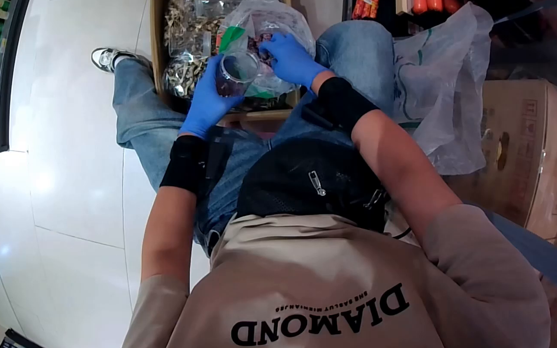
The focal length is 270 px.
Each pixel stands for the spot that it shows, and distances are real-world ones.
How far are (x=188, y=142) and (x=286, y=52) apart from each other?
262mm

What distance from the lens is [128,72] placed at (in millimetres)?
692

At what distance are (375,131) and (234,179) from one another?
26.1 cm

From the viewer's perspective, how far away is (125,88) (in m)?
0.658

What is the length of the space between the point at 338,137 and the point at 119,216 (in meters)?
1.003

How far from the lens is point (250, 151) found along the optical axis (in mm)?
504

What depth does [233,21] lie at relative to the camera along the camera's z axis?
1.663 feet

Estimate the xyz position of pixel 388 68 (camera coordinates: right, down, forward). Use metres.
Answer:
(0.233, -0.220, 0.491)

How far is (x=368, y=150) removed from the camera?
15.89 inches

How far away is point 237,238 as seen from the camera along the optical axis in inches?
15.07

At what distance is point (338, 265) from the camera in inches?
11.64

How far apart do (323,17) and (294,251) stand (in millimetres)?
995

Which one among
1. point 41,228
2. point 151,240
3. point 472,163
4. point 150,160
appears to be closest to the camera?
point 151,240

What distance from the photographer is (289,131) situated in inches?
19.96

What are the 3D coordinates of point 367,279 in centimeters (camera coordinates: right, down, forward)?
(9.5, 10.8, 25.2)

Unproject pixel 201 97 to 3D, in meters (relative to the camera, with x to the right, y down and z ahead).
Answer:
(-0.147, -0.151, 0.485)

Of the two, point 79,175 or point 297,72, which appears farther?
point 79,175

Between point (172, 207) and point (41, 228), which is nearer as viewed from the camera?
point (172, 207)

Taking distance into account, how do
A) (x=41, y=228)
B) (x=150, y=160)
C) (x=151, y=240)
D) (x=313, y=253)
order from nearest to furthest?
(x=313, y=253) → (x=151, y=240) → (x=150, y=160) → (x=41, y=228)

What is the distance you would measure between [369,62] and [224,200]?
0.393m

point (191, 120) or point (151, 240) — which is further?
point (191, 120)

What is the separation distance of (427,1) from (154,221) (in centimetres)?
88.7

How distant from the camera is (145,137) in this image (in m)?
0.525
